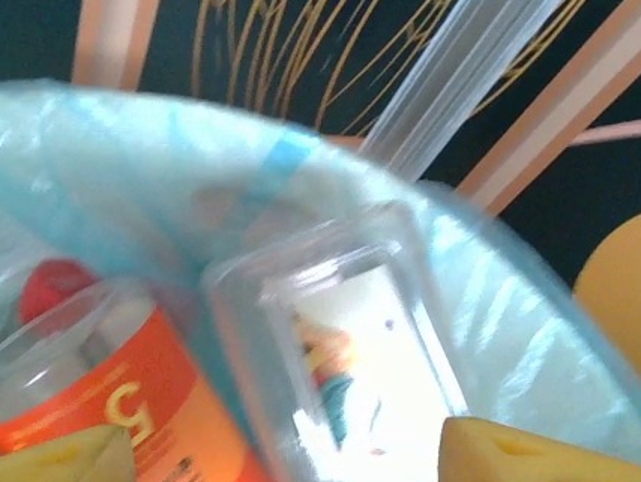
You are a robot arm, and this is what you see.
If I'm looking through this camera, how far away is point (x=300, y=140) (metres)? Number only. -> 0.19
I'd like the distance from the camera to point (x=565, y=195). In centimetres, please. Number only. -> 41
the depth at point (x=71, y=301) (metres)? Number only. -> 0.17
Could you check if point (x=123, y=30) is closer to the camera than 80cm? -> yes
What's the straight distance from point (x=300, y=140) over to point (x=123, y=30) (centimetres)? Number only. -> 22
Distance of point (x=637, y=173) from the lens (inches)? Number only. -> 15
